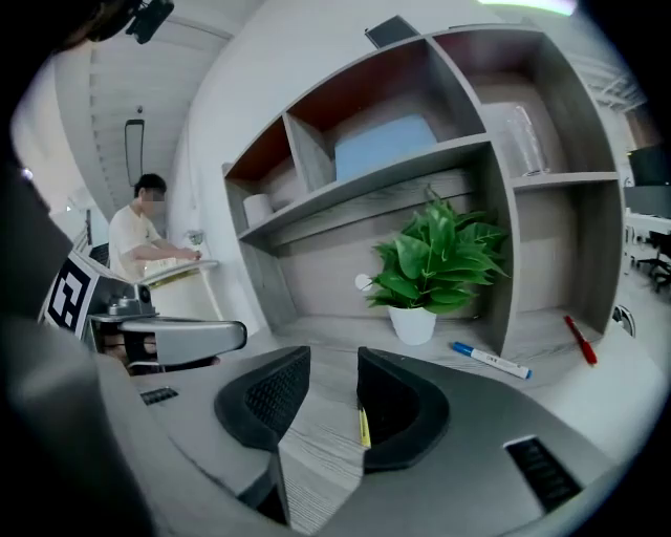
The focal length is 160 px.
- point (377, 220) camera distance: 35.6 cm.
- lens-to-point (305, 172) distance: 27.6 cm.
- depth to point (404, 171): 22.4 cm.
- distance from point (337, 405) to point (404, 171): 39.3 cm.
